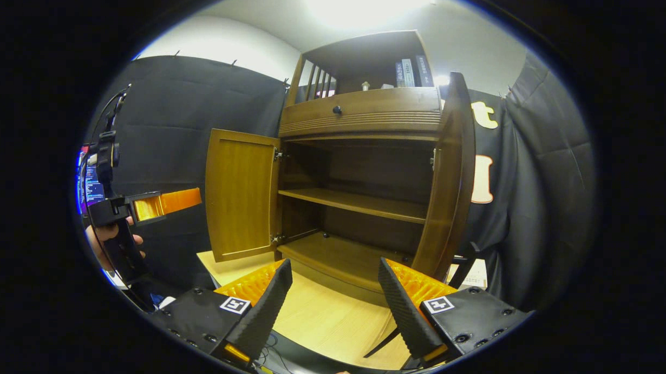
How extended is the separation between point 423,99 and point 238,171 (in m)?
0.650

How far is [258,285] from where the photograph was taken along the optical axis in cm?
9.3

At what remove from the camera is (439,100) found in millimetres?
335

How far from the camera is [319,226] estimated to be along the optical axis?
0.951 metres

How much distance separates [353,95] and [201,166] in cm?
98.6

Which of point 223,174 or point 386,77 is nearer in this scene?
point 223,174

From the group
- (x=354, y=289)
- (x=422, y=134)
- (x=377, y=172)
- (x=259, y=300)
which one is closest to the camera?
(x=259, y=300)

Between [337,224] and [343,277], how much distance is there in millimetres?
419

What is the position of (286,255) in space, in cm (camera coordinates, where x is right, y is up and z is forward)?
(-21.0, -34.5, 69.9)

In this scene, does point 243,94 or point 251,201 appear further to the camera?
point 243,94

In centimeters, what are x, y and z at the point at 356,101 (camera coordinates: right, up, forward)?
(7.3, 30.7, 48.3)

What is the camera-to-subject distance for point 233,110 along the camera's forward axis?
3.107ft

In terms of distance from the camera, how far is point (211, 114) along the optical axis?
83.9 cm

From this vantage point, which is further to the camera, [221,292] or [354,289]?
[354,289]

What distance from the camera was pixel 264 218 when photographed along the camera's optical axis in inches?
26.64

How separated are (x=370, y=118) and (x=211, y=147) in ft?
1.705

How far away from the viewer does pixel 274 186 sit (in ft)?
2.267

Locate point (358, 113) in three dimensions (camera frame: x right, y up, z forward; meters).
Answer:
(0.075, 0.252, 0.478)

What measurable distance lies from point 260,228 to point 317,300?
1.306ft

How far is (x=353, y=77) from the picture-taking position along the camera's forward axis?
0.839 m

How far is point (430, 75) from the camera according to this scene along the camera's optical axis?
16.81 inches

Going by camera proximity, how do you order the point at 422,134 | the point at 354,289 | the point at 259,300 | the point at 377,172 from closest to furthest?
the point at 259,300 < the point at 422,134 < the point at 354,289 < the point at 377,172

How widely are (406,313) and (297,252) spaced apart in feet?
2.249
